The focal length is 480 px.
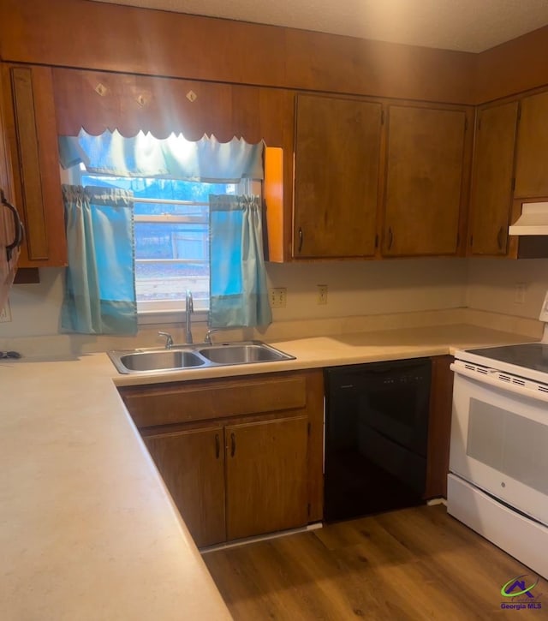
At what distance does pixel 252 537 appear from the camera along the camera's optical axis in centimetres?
235

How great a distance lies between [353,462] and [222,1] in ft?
7.14

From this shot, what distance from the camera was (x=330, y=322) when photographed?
2.91 metres

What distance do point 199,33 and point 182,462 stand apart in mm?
1915

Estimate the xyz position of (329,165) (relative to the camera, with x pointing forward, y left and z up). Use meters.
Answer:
(2.47, -0.28, 0.74)

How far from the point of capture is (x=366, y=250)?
2621 millimetres

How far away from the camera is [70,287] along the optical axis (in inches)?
92.4

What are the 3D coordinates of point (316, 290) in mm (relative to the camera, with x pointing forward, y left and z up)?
(2898, -254, 118)

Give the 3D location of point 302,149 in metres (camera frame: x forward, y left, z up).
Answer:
(2.41, -0.14, 0.80)

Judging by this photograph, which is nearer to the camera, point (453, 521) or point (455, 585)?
point (455, 585)

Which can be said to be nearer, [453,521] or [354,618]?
[354,618]

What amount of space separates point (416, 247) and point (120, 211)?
5.25 ft

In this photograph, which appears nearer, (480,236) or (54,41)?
(54,41)

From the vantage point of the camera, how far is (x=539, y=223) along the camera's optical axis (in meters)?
2.43

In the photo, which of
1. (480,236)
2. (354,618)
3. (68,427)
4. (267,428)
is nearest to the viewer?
(68,427)

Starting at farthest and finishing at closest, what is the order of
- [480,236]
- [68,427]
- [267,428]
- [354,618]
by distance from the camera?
[480,236]
[267,428]
[354,618]
[68,427]

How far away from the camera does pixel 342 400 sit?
2.34 m

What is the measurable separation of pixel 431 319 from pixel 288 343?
42.4 inches

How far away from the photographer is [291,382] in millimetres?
2281

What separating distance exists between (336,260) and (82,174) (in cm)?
134

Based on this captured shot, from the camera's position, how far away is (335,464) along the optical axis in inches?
94.3

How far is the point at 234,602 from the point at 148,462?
1.15 metres

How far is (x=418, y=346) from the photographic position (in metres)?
2.56
